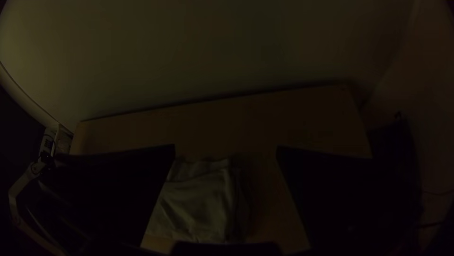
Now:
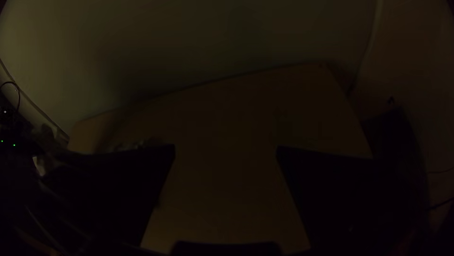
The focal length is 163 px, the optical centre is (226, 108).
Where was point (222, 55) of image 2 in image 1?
[244, 69]
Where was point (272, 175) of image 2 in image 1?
[288, 206]
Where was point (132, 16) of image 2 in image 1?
[139, 20]
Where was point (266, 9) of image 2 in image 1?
[300, 25]
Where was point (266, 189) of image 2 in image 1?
[280, 218]
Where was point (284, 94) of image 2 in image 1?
[307, 120]
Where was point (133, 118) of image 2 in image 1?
[141, 128]
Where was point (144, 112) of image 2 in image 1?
[153, 123]
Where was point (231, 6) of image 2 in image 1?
[261, 19]
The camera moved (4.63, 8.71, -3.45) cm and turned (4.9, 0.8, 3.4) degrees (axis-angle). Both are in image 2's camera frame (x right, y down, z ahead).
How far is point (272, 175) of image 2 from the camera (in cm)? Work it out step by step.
In image 1: (288, 206)
Lens distortion: too large to triangulate
Estimated depth ≈ 29.9 cm
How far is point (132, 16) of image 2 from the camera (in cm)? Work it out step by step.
In image 1: (139, 20)
Lens distortion: too large to triangulate
Estimated depth ≈ 31.8 cm
